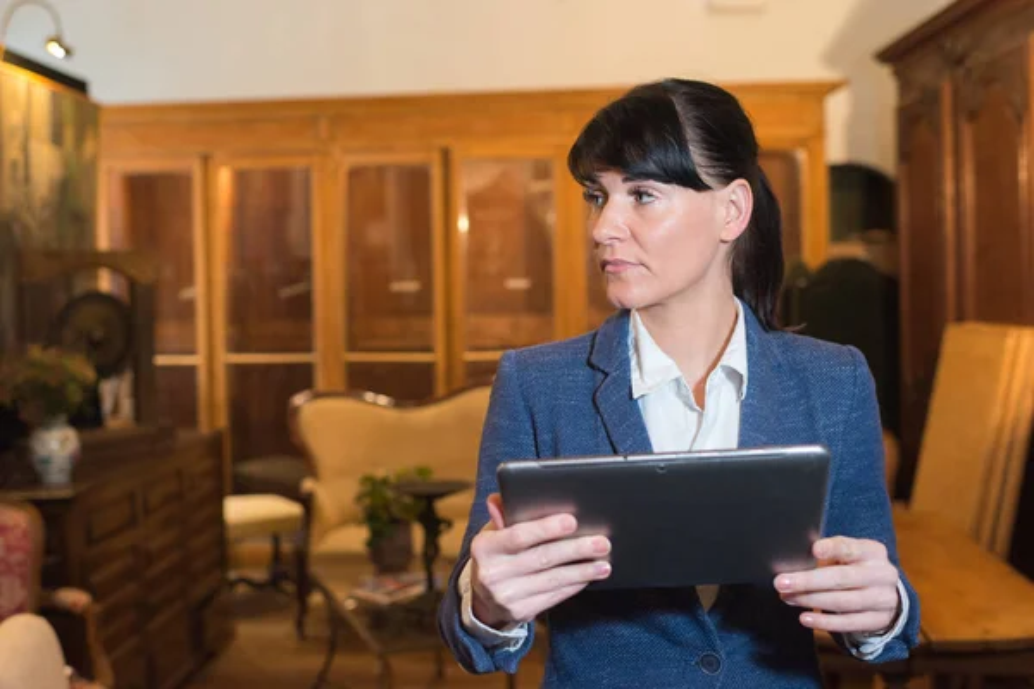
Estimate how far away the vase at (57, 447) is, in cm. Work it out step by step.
Edge pixels: (54, 418), (54, 487)
Actual size ≈ 18.4 cm
Apparent size = 487 − 418 = 69 px
Focal length ≈ 1140 px
Distance = focal length × actual size ÷ apparent size = 1140 × 18.4 ÷ 69 = 304.0 cm
